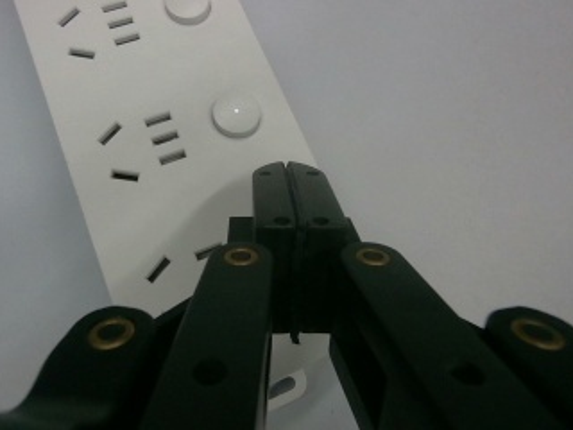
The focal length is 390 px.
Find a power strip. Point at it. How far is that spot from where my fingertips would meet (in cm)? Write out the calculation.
Where the fingertips would meet: at (275, 198), depth ≈ 10.8 cm
Power strip: at (172, 113), depth ≈ 11.8 cm
Forward = object depth - fingertip depth = 11.8 - 10.8 = 1.0 cm
Right of the fingertips ≈ -3.1 cm
Down from the fingertips ≈ -2.6 cm
Straight-line distance = sqrt(forward^2 + right^2 + down^2) = sqrt(1.0^2 + (-3.1)^2 + (-2.6)^2) = 4.2 cm
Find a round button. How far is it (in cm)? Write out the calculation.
Location: (237, 113)
Edges: (213, 114), (260, 114)
Span in pixels = 260 - 213 = 47 px
Physical span ≈ 1.4 cm
Depth = focal length * physical span / span in pixels = 390 * 1.4 / 47 = 11.6 cm
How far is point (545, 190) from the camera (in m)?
0.157
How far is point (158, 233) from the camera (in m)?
0.109
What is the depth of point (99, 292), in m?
0.130
